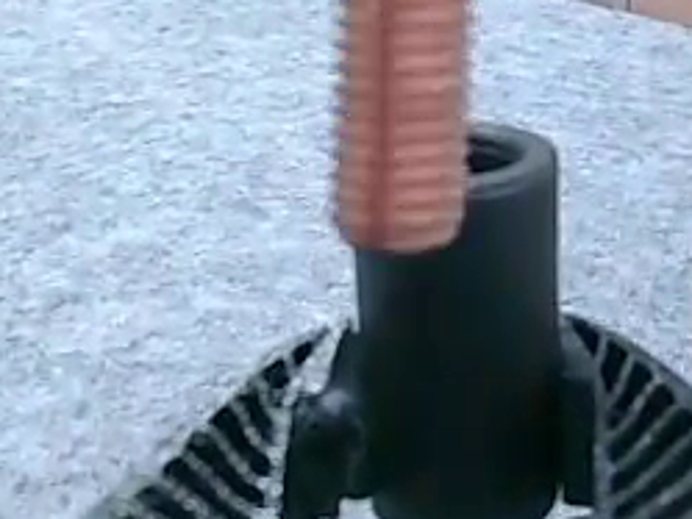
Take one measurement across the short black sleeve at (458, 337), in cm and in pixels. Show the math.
True size ≈ 2.0 cm
Endpoints: (352, 342), (560, 333)
Apparent size = √((560 - 352)² + (342 - 333)²) = 208 px
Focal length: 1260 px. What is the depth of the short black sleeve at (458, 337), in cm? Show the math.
Distance = focal length × true size / apparent size = 1260 × 2.0 / 208 = 12.1 cm
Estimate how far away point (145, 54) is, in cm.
44.6
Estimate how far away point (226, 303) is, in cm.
31.0
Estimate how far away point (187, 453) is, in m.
0.107
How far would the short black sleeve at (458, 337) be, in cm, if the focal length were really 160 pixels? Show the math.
Distance = focal length × true size / apparent size = 160 × 2.0 / 208 = 1.5 cm
